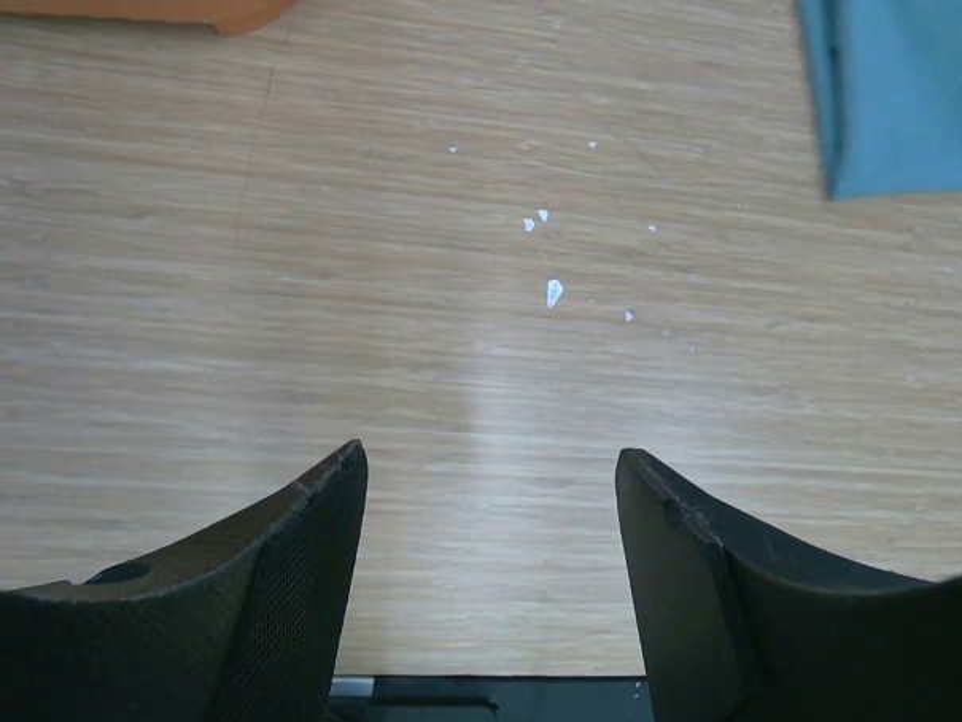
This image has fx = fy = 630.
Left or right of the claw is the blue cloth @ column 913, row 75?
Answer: right
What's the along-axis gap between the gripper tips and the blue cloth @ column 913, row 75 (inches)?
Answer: approx. 12.2 in
